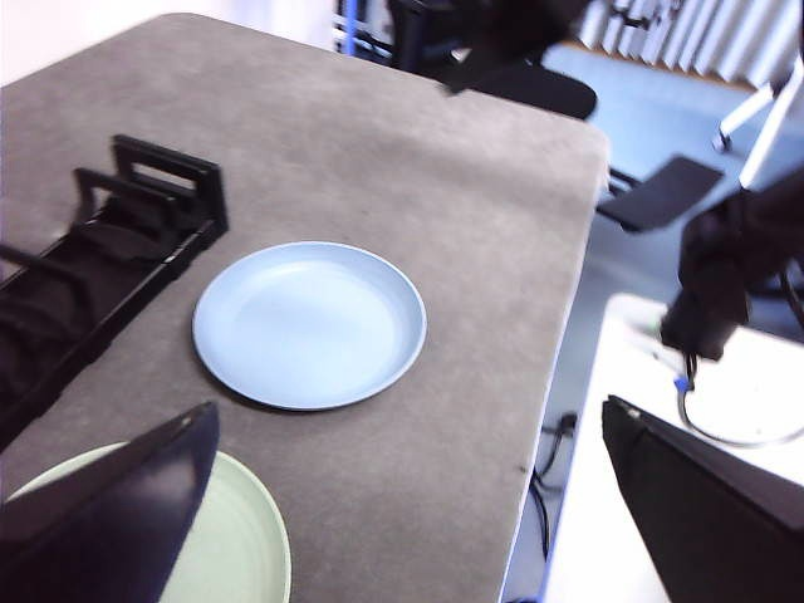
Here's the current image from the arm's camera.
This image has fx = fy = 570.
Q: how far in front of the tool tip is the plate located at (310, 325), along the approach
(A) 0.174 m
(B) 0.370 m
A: B
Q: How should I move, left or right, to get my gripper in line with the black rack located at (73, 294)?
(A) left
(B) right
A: A
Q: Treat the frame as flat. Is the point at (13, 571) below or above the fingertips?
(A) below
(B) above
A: A
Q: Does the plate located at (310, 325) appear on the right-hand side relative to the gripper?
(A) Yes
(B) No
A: B
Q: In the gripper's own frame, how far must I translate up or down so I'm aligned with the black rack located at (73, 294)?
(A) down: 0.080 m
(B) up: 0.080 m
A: A
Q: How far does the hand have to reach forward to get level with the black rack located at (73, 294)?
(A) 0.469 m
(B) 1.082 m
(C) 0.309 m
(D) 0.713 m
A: C
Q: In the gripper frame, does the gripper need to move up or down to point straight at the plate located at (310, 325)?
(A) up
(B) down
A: B
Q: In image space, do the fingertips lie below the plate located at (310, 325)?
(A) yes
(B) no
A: A
